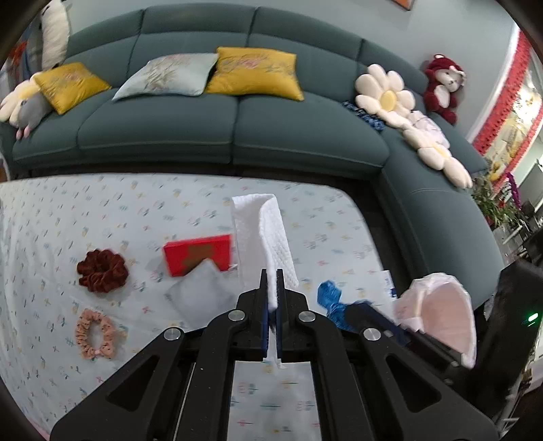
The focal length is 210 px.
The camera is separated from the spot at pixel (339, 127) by thirty-one inches.
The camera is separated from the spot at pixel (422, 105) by forty-six inches.
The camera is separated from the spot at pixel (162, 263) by eleven inches.
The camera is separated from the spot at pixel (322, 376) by two inches.
